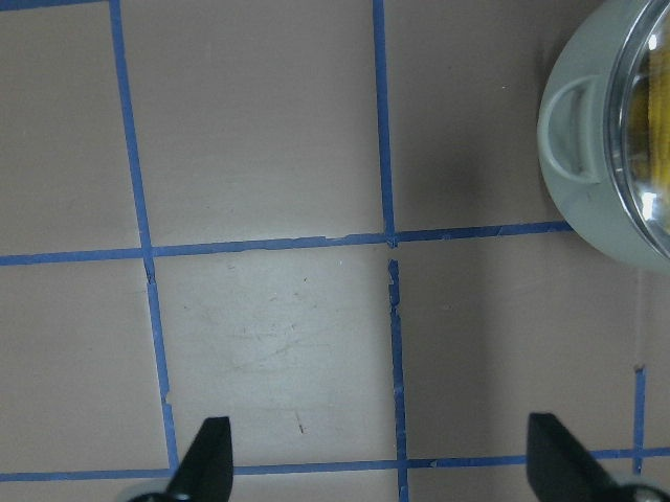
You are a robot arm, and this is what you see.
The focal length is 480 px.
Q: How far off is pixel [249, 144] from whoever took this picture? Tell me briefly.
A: The camera is separated from pixel [249, 144] by 45.6 centimeters.
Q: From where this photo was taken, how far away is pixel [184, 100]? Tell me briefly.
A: Seen from the camera, pixel [184, 100] lies at a depth of 45.2 centimeters.
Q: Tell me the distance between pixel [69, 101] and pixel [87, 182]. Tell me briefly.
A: Taking depth into account, pixel [69, 101] and pixel [87, 182] are 7.6 centimeters apart.
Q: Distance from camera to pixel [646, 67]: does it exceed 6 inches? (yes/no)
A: yes
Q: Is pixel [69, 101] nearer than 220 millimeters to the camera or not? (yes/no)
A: no
